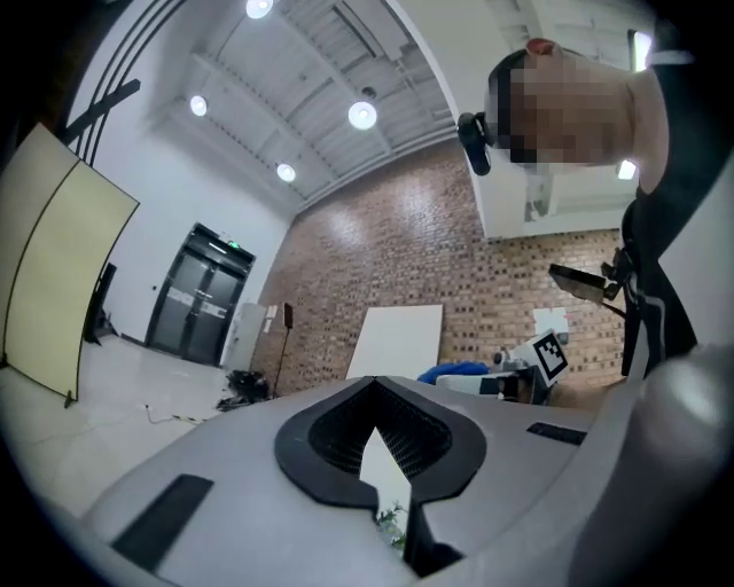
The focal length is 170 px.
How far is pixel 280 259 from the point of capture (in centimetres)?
466.5

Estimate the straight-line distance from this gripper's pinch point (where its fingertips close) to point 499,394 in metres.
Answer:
0.169

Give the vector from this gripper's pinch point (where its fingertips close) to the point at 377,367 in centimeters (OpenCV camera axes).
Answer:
(5.6, 69.9, 152.3)

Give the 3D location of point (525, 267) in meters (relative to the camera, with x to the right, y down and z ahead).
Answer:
(1.492, -0.229, 1.350)

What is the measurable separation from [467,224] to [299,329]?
2969mm

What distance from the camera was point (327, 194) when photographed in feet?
16.009

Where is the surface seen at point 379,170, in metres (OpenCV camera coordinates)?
(0.188, -2.994, 3.785)

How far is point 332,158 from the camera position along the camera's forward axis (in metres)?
4.276

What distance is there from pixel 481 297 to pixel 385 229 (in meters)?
1.754

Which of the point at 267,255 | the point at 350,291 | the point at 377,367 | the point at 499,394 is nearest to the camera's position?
the point at 499,394

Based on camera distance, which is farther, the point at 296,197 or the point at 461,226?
the point at 296,197

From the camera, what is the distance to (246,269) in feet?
14.194

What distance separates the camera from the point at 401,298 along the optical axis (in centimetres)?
200.9

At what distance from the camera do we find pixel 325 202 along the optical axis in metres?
4.650

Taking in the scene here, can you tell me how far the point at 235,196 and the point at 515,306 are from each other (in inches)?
257.21

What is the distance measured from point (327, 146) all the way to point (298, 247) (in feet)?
9.783

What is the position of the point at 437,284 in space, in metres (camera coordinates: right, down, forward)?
(0.721, -0.071, 1.829)

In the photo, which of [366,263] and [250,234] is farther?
[250,234]

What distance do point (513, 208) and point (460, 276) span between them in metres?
0.857

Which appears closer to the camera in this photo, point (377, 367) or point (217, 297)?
point (377, 367)

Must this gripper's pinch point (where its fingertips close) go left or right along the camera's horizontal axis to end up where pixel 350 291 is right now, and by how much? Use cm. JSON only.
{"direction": "left", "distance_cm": 31.4}

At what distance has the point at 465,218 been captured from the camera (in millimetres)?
1952

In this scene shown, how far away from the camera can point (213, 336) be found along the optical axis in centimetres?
350.6

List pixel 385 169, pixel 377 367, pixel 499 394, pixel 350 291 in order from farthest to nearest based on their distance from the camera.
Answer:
1. pixel 385 169
2. pixel 350 291
3. pixel 377 367
4. pixel 499 394

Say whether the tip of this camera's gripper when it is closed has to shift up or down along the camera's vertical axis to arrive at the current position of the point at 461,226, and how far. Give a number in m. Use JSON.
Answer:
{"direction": "up", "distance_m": 0.858}

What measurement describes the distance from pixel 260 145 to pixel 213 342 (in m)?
5.790

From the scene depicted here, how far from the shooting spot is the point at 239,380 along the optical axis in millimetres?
2493
